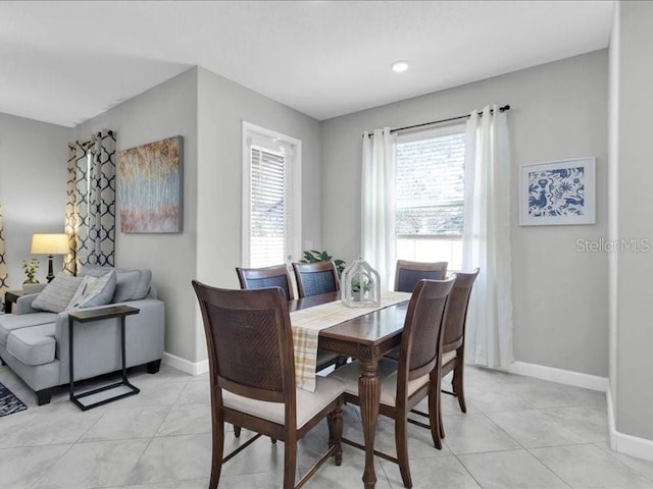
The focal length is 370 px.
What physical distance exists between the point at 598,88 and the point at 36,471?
14.5ft

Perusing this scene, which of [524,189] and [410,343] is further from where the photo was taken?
[524,189]

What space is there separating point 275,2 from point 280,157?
75.3 inches

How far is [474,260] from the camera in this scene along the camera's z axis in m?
3.35

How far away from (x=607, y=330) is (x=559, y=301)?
370mm

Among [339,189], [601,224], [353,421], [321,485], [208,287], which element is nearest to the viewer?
[208,287]

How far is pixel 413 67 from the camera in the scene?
3.15 metres

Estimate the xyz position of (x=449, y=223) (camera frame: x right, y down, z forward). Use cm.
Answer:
(122, -21, 363)

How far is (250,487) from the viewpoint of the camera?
1733 millimetres

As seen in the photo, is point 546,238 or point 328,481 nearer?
point 328,481

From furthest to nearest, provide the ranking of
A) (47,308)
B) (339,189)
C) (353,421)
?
1. (339,189)
2. (47,308)
3. (353,421)

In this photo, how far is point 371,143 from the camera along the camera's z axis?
13.3ft

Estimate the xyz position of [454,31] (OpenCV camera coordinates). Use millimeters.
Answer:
(908, -1515, 2592)

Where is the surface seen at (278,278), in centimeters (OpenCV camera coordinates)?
(-36, 25, 272)

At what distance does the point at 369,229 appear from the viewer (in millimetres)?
4059

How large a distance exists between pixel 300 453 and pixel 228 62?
296 cm

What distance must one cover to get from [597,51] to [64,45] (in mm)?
4124

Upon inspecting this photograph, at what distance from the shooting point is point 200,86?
10.3 feet

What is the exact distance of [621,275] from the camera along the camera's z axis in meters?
2.00

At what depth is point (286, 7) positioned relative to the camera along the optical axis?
232 cm

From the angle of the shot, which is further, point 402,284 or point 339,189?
point 339,189

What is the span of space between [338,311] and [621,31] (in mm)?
2202

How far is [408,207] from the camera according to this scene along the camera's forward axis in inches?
153
